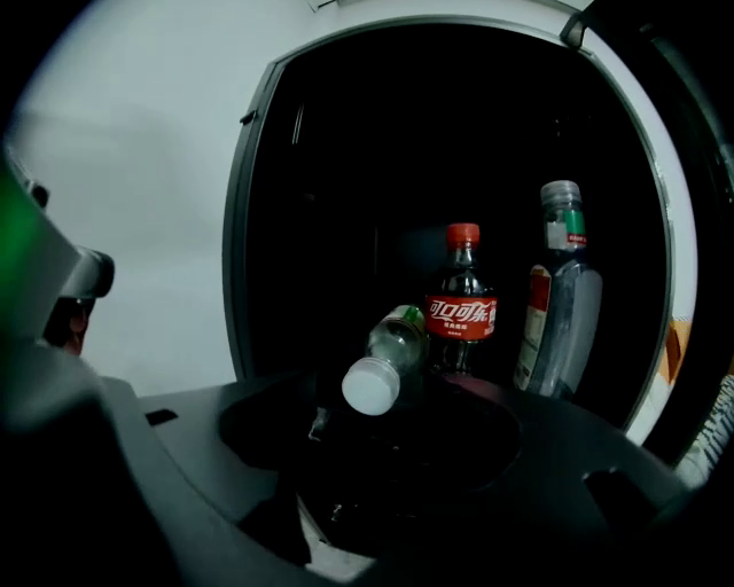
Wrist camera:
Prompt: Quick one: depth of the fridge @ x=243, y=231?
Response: 10.8 centimeters

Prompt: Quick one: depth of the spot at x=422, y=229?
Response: 34.7 centimeters

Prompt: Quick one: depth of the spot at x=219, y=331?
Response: 38.6 centimeters

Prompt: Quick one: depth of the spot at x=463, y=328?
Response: 11.9 centimeters

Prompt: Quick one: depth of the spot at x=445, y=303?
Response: 12.8 centimeters

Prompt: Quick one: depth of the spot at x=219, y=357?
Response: 38.0 centimeters

